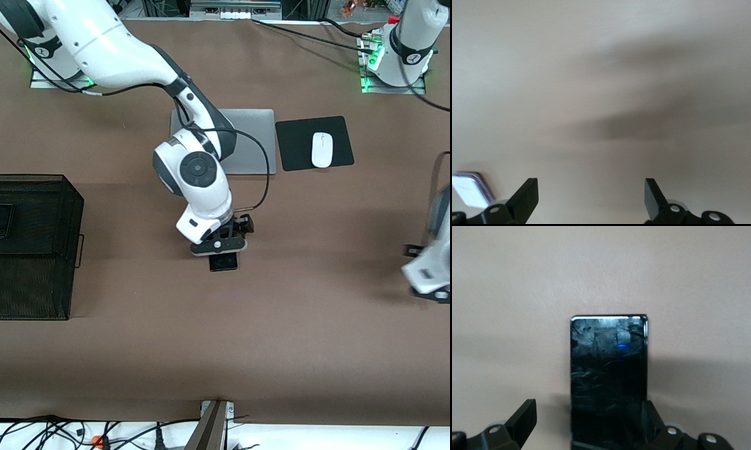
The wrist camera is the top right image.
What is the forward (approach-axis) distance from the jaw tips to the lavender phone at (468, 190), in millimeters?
~204 millimeters
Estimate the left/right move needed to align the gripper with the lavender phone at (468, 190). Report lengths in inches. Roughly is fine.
11 inches to the left
